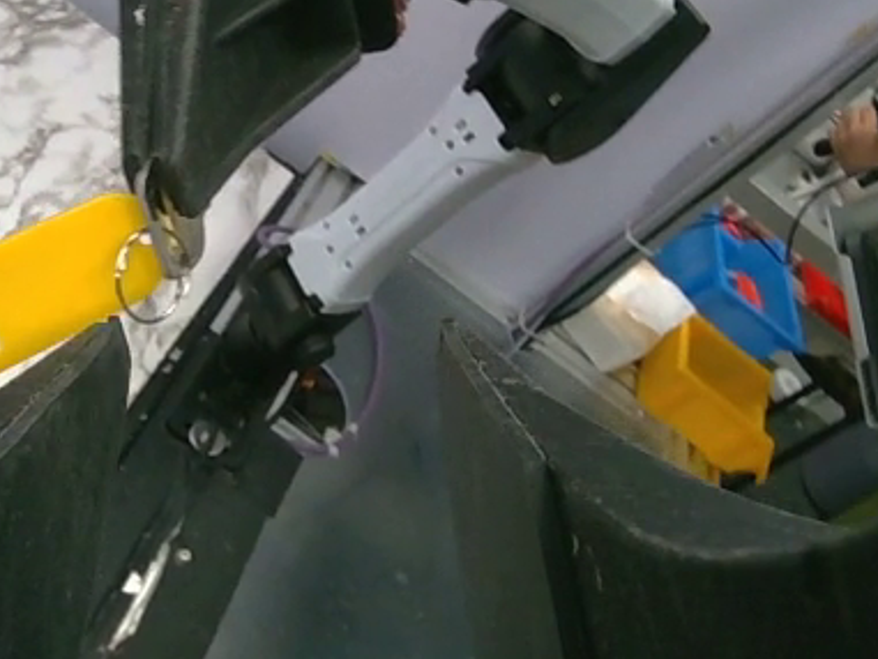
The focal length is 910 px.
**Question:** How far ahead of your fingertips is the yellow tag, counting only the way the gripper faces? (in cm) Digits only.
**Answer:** 1.0

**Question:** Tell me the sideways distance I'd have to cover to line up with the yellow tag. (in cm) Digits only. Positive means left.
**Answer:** 4.3

